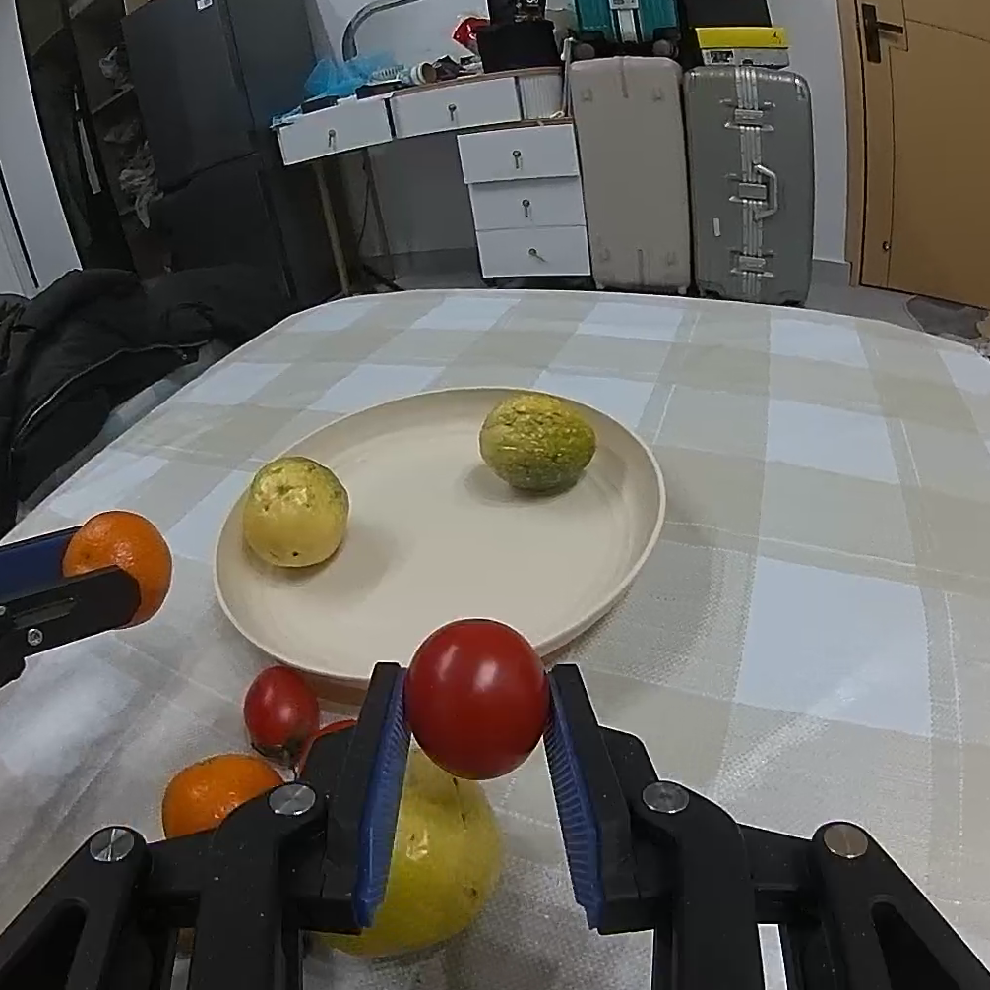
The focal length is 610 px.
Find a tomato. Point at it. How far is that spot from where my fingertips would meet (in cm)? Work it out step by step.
Where the fingertips would meet: at (478, 704), depth: about 12.9 cm
Tomato: at (477, 709), depth: about 10.7 cm
Ahead = object depth - fingertip depth = 10.7 - 12.9 = -2.2 cm
Right of the fingertips: about 0.0 cm
Down from the fingertips: about -0.6 cm
Total distance = sqrt(ahead^2 + right^2 + down^2) = sqrt((-2.2)^2 + 0.0^2 + (-0.6)^2) = 2.3 cm
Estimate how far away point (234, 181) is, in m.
1.775
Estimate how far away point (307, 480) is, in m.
0.255
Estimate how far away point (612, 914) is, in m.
0.063
